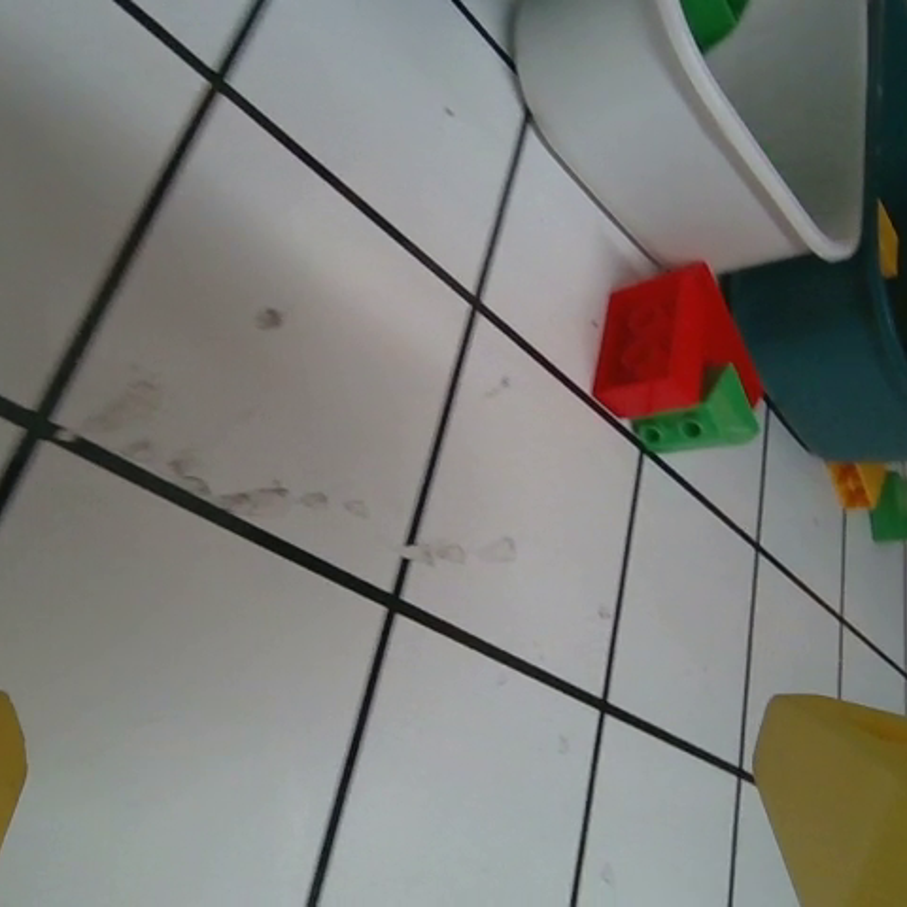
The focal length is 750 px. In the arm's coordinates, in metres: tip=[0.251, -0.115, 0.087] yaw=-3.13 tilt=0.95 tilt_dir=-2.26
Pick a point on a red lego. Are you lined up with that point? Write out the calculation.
Red lego: pixel (669, 325)
Spot straight below the gripper: (129, 686)
Offset right in the picture ~ 0.174 m
Offset up in the picture ~ 0.115 m
Picture right, in the arm's axes = (cos(yaw), sin(yaw)) = (cos(-3.13), sin(-3.13)) = (-1.000, -0.012)
Picture up, in the arm's axes = (-sin(yaw), cos(yaw)) = (0.012, -1.000)
Move = offset right * picture right + offset up * picture up = 0.174 * (-1.000, -0.012) + 0.115 * (0.012, -1.000) = (-0.173, -0.117) m
New position = tip + move = (0.251, -0.115) + (-0.173, -0.117) = (0.078, -0.232) m
Length of the move = sqrt((-0.173)**2 + (-0.117)**2) = 0.209 m
Lined up (within 0.02 m)? 0.209 >= 0.02, so no
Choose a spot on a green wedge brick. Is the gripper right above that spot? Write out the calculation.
Green wedge brick: pixel (724, 420)
Spot straight below the gripper: (129, 686)
Offset right in the picture ~ 0.201 m
Offset up in the picture ~ 0.085 m
Picture right, in the arm's axes = (cos(yaw), sin(yaw)) = (cos(-3.13), sin(-3.13)) = (-1.000, -0.012)
Picture up, in the arm's axes = (-sin(yaw), cos(yaw)) = (0.012, -1.000)
Move = offset right * picture right + offset up * picture up = 0.201 * (-1.000, -0.012) + 0.085 * (0.012, -1.000) = (-0.200, -0.087) m
New position = tip + move = (0.251, -0.115) + (-0.200, -0.087) = (0.051, -0.202) m
Length of the move = sqrt((-0.200)**2 + (-0.087)**2) = 0.218 m
Lined up (within 0.02 m)? 0.218 >= 0.02, so no
